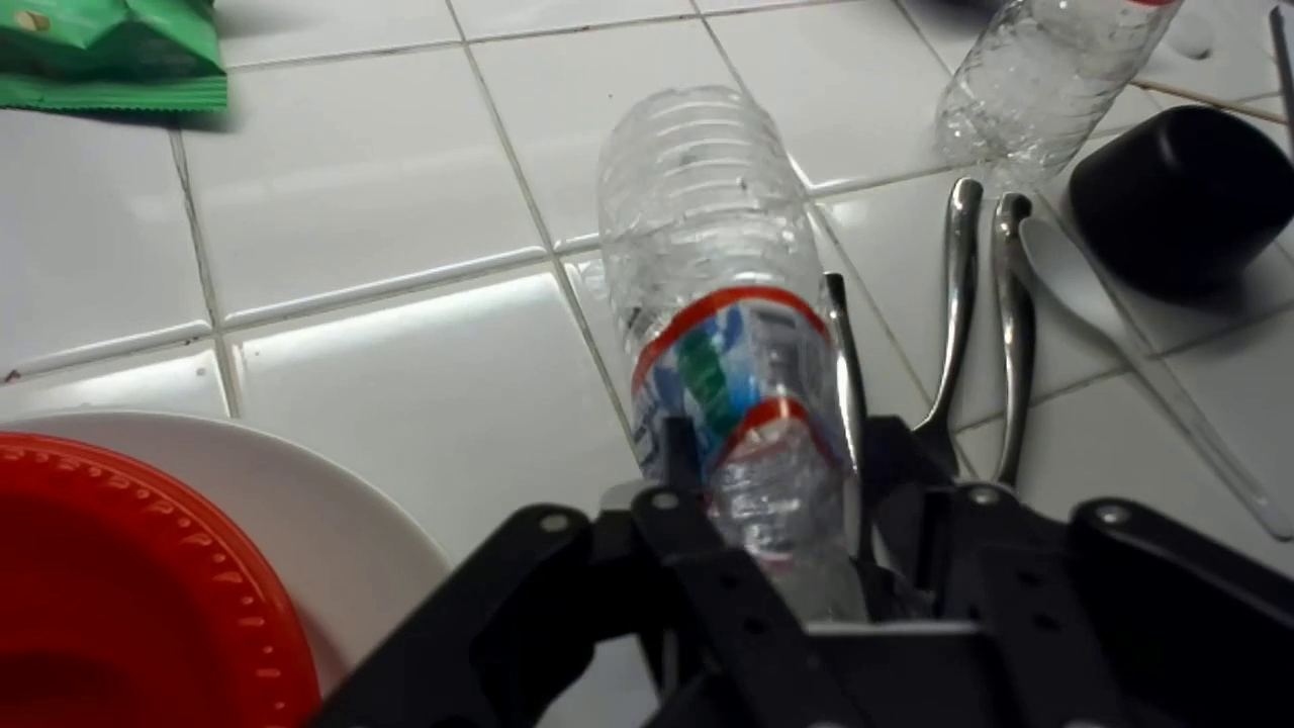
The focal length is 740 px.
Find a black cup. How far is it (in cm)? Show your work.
Location: (1184, 188)
Opposite edges: (1139, 124), (1237, 278)
Size in the image = sqrt((1237 - 1139)^2 + (278 - 124)^2) = 183 px
Actual size ≈ 7.7 cm
Distance = focal length * actual size / size in the image = 740 * 7.7 / 183 = 31.1 cm
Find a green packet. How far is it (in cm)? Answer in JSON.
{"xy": [96, 54], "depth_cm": 25.6}
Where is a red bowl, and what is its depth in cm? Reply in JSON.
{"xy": [150, 628], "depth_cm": 16.7}
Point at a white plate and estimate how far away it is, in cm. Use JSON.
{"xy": [357, 562], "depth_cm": 19.4}
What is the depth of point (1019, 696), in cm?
7.5
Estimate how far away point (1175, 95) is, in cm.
39.9
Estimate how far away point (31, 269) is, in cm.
23.3
